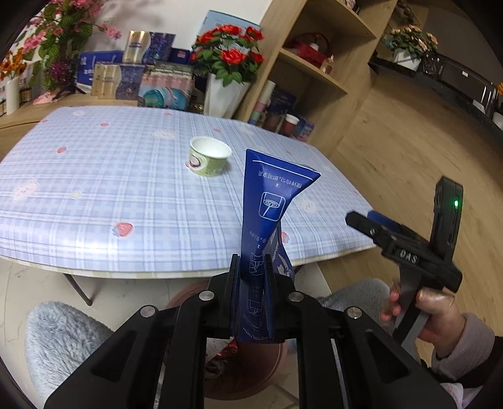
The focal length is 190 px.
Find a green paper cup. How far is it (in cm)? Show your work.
Location: (205, 166)
Endpoints: (189, 154), (227, 158)
Apparent size = sqrt((227 - 189)^2 + (158 - 154)^2) = 38 px
Physical size ≈ 7.3 cm
Depth = focal length * physical size / apparent size = 190 * 7.3 / 38 = 36.5 cm
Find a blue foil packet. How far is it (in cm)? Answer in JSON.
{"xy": [273, 181], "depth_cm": 8.8}
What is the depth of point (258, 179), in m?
0.09
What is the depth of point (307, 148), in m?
0.85
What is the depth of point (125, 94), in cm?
59.8
